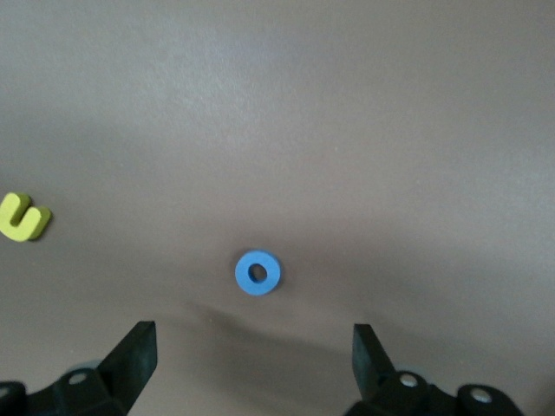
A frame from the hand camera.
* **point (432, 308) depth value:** 19 centimetres
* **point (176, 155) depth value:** 19 centimetres
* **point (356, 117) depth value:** 18 centimetres
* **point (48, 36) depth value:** 19 centimetres
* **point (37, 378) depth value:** 21 centimetres
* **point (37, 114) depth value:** 19 centimetres
